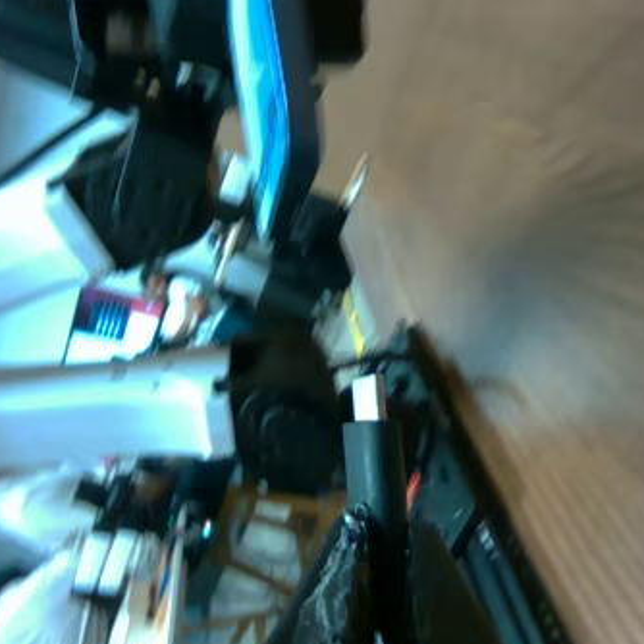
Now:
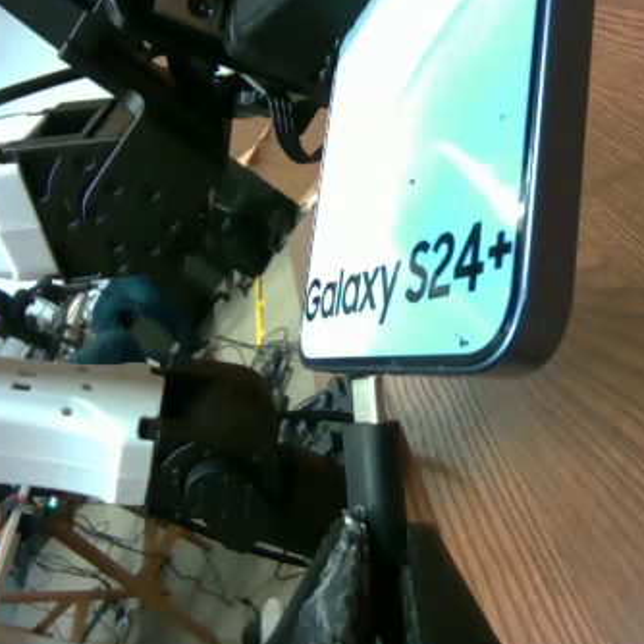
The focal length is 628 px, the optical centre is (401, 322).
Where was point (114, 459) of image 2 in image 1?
[201, 419]
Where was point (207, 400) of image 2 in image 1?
[267, 358]
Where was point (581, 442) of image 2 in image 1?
[590, 317]
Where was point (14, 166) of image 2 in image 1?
[62, 191]
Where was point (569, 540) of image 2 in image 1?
[594, 402]
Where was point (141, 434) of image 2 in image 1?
[216, 392]
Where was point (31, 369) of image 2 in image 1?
[127, 368]
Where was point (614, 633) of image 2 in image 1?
[638, 464]
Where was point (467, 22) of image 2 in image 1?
out of view
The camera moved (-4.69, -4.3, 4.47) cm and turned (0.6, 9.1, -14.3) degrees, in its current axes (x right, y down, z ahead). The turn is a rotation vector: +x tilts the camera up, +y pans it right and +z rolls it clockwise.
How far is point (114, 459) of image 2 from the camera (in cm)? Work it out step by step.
In image 1: (201, 419)
Lens distortion: small
Without the rotation = (201, 419) rotated by (-0.6, -9.1, 14.3) degrees = (64, 364)
Shift in y = 364 - 459 = -95 px
Pixels from centre = 364 - 322 = 42 px
Depth = (focal length * move down - pixels from centre * move ahead) / shift = (628 * (-4.3) - 42 * 4.47) / (-95) = (-2700.4 - 187.74) / (-95) = -2888.14 / (-95) = 30.4 cm
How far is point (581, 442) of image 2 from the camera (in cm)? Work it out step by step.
In image 1: (590, 317)
Lens distortion: small
Without the rotation = (590, 317) rotated by (-0.6, -9.1, 14.3) degrees = (481, 357)
Shift in x = 481 - 581 = -100 px
Pixels from centre = 481 - 401 = 80 px
Depth = (focal length * move right - pixels from centre * move ahead) / shift = (628 * (-4.69) - 80 * 4.47) / (-100) = (-2945.32 - 357.6) / (-100) = -3302.92 / (-100) = 33.0 cm
